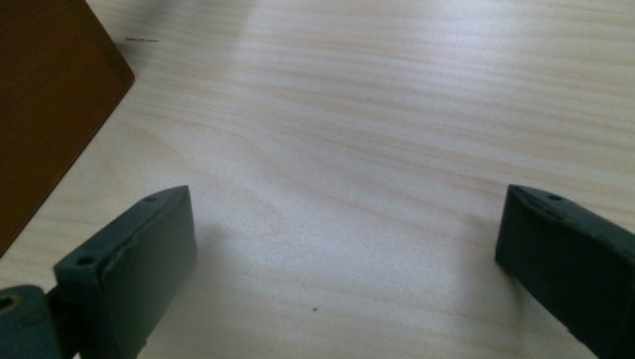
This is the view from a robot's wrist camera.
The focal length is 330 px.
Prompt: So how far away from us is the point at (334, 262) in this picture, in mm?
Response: The distance from the camera to the point at (334, 262) is 99 mm.

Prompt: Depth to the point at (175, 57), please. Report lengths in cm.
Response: The distance between the lens and the point at (175, 57) is 13.7 cm.

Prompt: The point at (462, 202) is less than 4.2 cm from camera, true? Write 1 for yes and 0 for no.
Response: 0

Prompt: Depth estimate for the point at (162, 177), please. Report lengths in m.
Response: The camera sees the point at (162, 177) at a depth of 0.112 m.

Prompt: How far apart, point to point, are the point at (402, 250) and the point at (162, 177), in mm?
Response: Going straight from the point at (402, 250) to the point at (162, 177) covers 84 mm.

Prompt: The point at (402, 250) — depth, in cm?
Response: The estimated depth of the point at (402, 250) from the camera is 10.0 cm.

